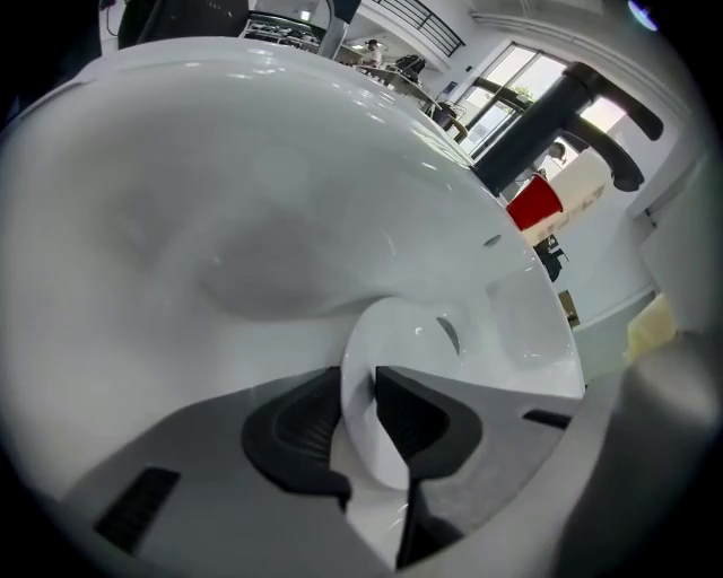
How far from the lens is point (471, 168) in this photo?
0.131 m

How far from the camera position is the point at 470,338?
205mm

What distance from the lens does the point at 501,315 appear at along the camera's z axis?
253mm

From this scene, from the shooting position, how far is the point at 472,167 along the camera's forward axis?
13.1 cm

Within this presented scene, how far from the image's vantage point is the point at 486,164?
121 mm

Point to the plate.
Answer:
(420, 336)
